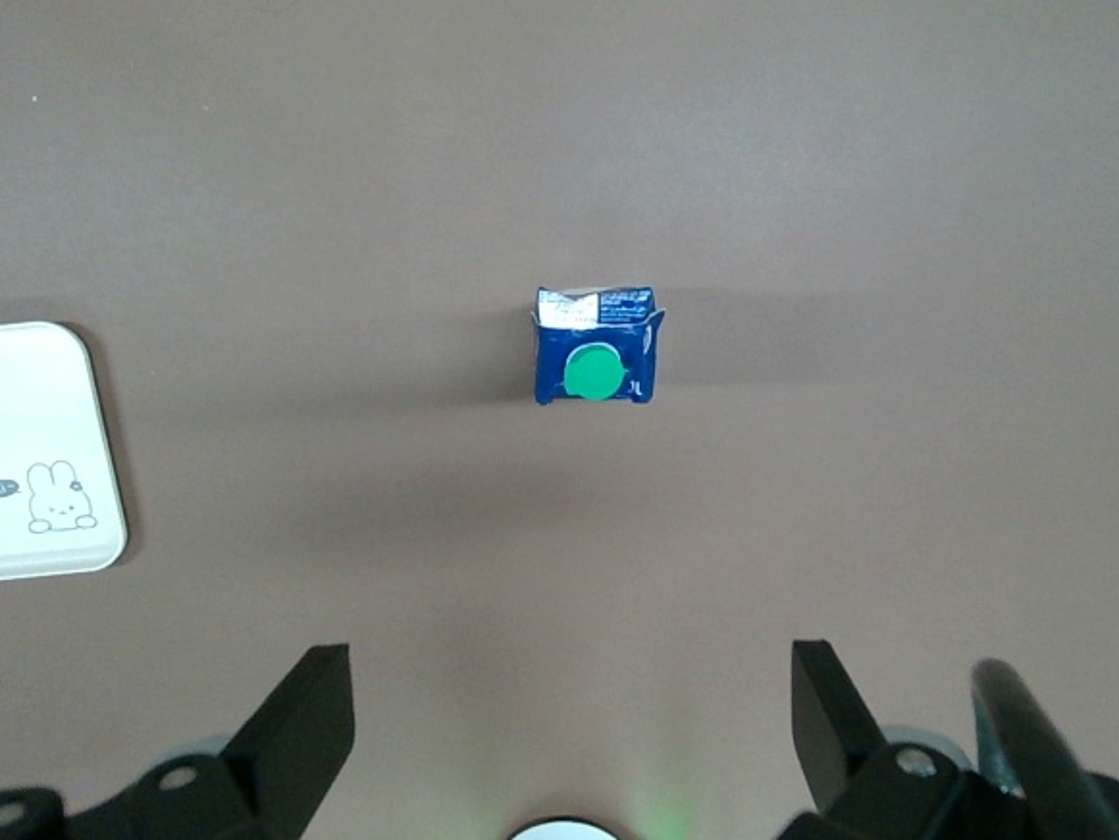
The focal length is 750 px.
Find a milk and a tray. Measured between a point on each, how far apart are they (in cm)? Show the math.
Milk: pixel (596, 347), depth ≈ 42.0 cm
Tray: pixel (49, 449), depth ≈ 63.5 cm
Gap in the image plane ≈ 48.4 cm
Depth gap = 63.5 - 42.0 = 21.5 cm
Total distance = √(gap in the image plane² + depth gap²) = √(48.4² + 21.5²) = 53.0 cm
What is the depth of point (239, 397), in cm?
63.6
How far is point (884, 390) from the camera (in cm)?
63.6
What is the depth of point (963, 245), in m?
0.614
